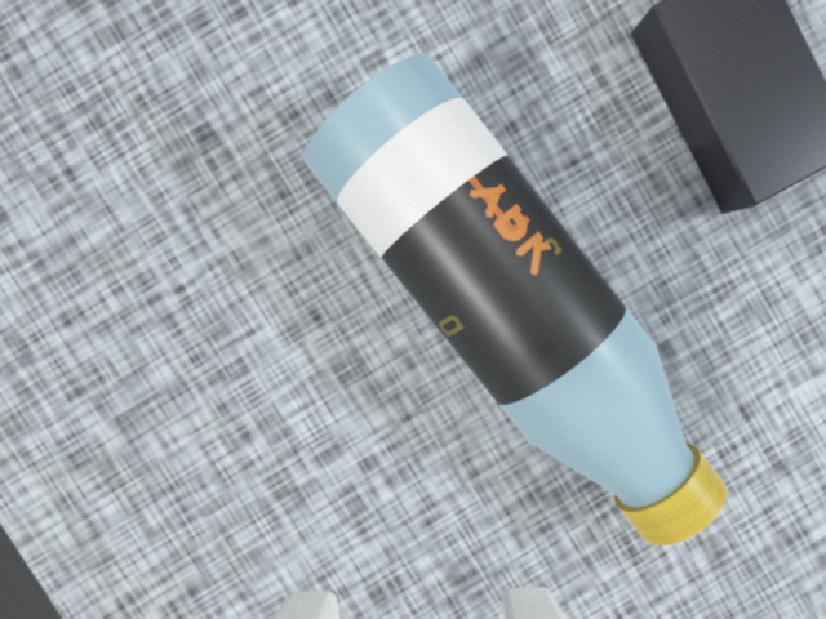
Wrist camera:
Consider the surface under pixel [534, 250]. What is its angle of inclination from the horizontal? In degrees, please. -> 24 degrees
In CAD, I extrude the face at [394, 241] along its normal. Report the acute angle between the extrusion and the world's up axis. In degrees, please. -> 49 degrees
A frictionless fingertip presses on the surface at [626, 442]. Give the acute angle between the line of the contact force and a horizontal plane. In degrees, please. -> 69 degrees
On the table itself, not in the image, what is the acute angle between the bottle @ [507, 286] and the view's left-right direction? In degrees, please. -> 51 degrees
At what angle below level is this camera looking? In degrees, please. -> 87 degrees
